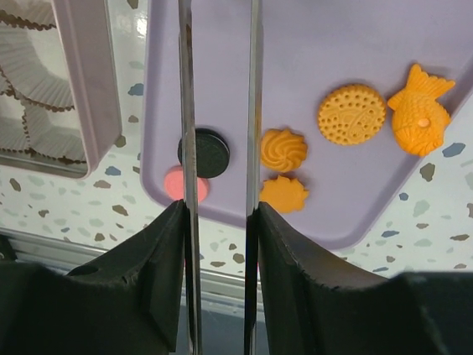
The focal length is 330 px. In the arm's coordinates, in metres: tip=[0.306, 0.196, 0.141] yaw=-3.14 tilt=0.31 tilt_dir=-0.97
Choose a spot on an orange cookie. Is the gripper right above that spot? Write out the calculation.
Orange cookie: at (350, 118)
Spot straight below the gripper: (253, 97)
Error right in the image ≈ 0.073 m
Error up in the image ≈ -0.008 m
Image right, in the arm's axes = (cos(yaw), sin(yaw)) = (cos(-3.14), sin(-3.14)) = (-1.000, -0.002)
Image up, in the arm's axes = (-sin(yaw), cos(yaw)) = (0.002, -1.000)
Move = error right × image right + error up × image up = 0.073 × (-1.000, -0.002) + (-0.008) × (0.002, -1.000) = (-0.073, 0.008) m
Target = tip + move = (0.306, 0.196) + (-0.073, 0.008) = (0.233, 0.204) m
Distance to move = √((-0.073)² + 0.008²) = 0.073 m
Lined up (within 0.02 m)? 0.073 ≥ 0.02, so no
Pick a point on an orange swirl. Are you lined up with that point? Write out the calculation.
Orange swirl: at (283, 148)
Spot straight below the gripper: (253, 97)
Error right in the image ≈ 0.027 m
Error up in the image ≈ -0.039 m
Image right, in the arm's axes = (cos(yaw), sin(yaw)) = (cos(-3.14), sin(-3.14)) = (-1.000, -0.002)
Image up, in the arm's axes = (-sin(yaw), cos(yaw)) = (0.002, -1.000)
Move = error right × image right + error up × image up = 0.027 × (-1.000, -0.002) + (-0.039) × (0.002, -1.000) = (-0.027, 0.039) m
Target = tip + move = (0.306, 0.196) + (-0.027, 0.039) = (0.279, 0.235) m
Distance to move = √((-0.027)² + 0.039²) = 0.047 m
Lined up (within 0.02 m)? 0.047 ≥ 0.02, so no
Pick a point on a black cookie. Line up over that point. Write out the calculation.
Black cookie: at (211, 147)
Spot straight below the gripper: (253, 97)
Error right in the image ≈ -0.032 m
Error up in the image ≈ -0.045 m
Image right, in the arm's axes = (cos(yaw), sin(yaw)) = (cos(-3.14), sin(-3.14)) = (-1.000, -0.002)
Image up, in the arm's axes = (-sin(yaw), cos(yaw)) = (0.002, -1.000)
Move = error right × image right + error up × image up = -0.032 × (-1.000, -0.002) + (-0.045) × (0.002, -1.000) = (0.032, 0.045) m
Target = tip + move = (0.306, 0.196) + (0.032, 0.045) = (0.338, 0.241) m
Distance to move = √(0.032² + 0.045²) = 0.055 m
Lined up before the move (within 0.02 m)? 0.055 ≥ 0.02, so no
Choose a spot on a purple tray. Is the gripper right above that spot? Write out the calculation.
Purple tray: at (355, 22)
Spot straight below the gripper: (253, 97)
Error right in the image ≈ 0.063 m
Error up in the image ≈ 0.056 m
Image right, in the arm's axes = (cos(yaw), sin(yaw)) = (cos(-3.14), sin(-3.14)) = (-1.000, -0.002)
Image up, in the arm's axes = (-sin(yaw), cos(yaw)) = (0.002, -1.000)
Move = error right × image right + error up × image up = 0.063 × (-1.000, -0.002) + 0.056 × (0.002, -1.000) = (-0.063, -0.056) m
Target = tip + move = (0.306, 0.196) + (-0.063, -0.056) = (0.243, 0.140) m
Distance to move = √((-0.063)² + (-0.056)²) = 0.084 m
Lined up (within 0.02 m)? 0.084 ≥ 0.02, so no
